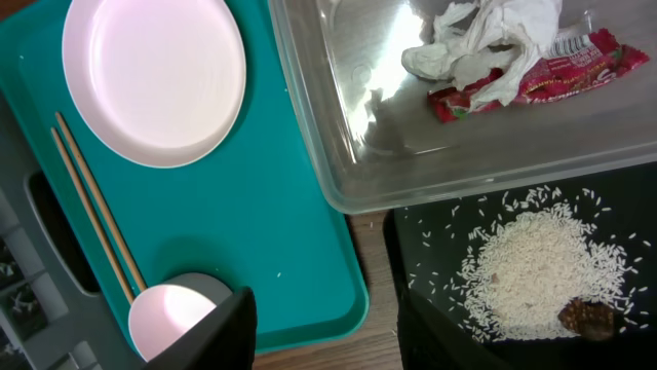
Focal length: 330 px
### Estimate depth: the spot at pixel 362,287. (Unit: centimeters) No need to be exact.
33cm

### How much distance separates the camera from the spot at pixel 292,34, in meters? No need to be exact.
0.21m

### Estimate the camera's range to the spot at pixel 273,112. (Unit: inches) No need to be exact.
12in

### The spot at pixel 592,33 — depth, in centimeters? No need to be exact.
25cm

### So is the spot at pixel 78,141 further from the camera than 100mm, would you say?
Yes

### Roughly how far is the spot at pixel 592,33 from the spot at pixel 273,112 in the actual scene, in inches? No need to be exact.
10in

